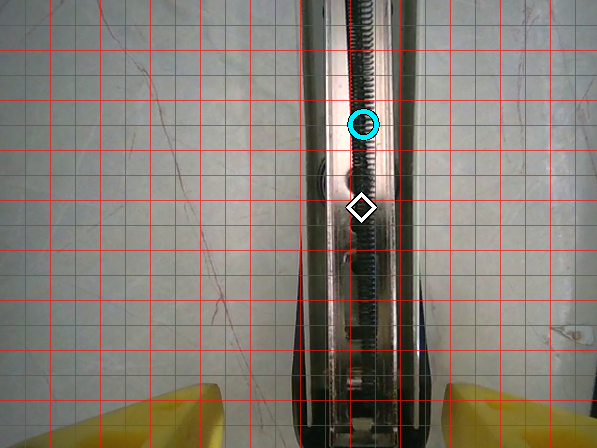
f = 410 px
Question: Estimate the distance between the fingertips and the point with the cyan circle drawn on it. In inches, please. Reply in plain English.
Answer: Around 2.4 in, I'd say.

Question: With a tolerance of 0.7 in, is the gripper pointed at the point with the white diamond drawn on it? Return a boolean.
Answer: False

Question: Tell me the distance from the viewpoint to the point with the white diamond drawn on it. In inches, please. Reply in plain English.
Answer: Depth: 3.1 in.

